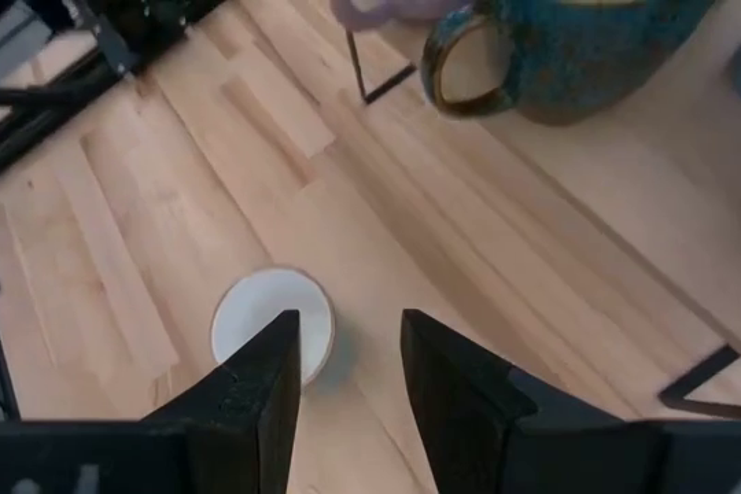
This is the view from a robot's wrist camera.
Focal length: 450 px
How much further along its pointing direction must the tool tip go to reach the level of the dark mug at 593,45? Answer in a sentence.

Counting only the direction the gripper points, the dark mug at 593,45 is ahead of the jaw tips by 13 centimetres.

Operator question: how far should I jog the arm left/right and up/down to center on the dark mug at 593,45? Answer in a sentence.

The lateral and vertical move bringing the gripper in line with the dark mug at 593,45 is 12 centimetres right and 7 centimetres up.

